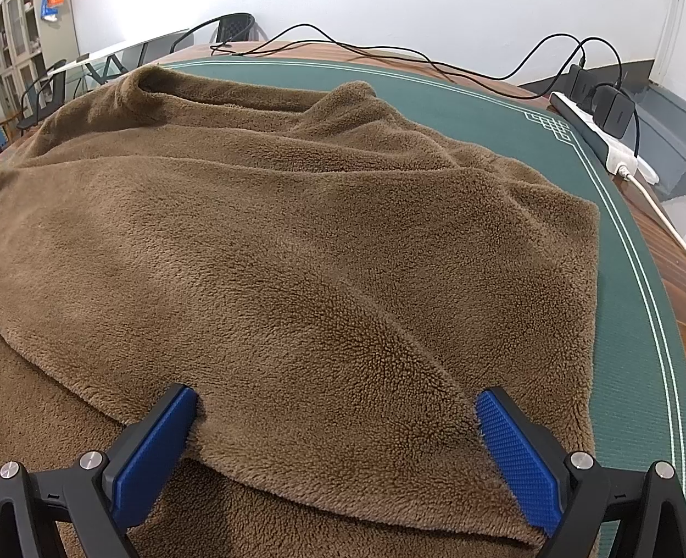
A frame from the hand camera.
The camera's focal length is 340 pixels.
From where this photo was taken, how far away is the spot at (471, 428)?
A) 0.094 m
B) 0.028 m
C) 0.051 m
A

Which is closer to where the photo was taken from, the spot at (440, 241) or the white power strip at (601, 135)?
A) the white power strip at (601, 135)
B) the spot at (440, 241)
B

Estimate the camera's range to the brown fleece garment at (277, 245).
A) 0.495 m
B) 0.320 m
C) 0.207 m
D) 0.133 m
D

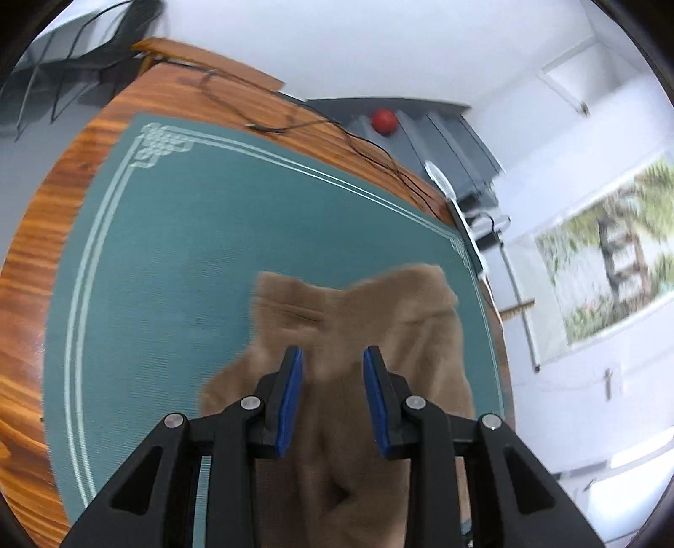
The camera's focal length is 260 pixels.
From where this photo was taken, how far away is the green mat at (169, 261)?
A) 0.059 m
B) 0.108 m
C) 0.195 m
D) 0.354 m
C

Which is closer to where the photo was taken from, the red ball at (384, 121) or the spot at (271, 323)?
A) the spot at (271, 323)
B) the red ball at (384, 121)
A

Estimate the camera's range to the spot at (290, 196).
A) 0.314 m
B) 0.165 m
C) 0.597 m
A

